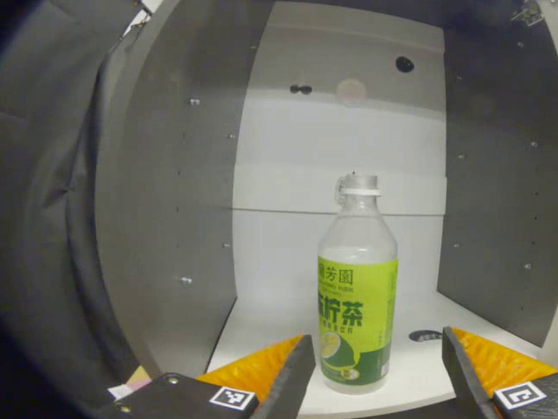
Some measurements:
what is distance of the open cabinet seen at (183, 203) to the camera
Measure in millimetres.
234
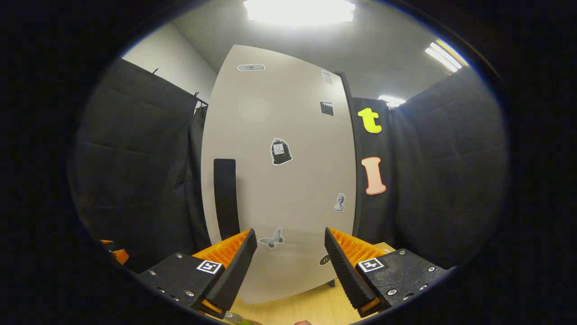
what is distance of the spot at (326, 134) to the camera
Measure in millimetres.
287
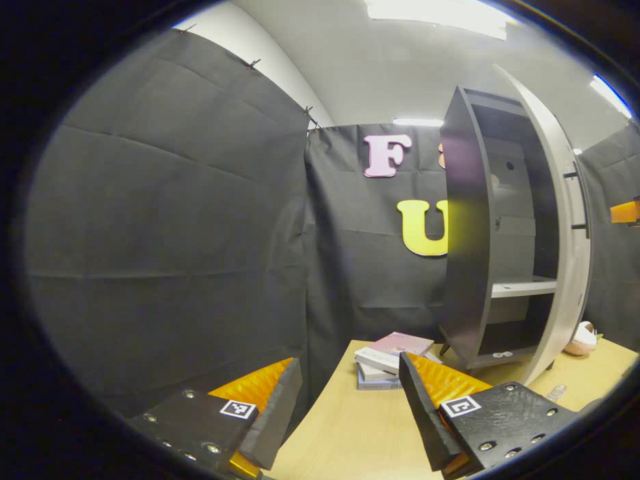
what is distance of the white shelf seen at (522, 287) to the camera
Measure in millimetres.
347
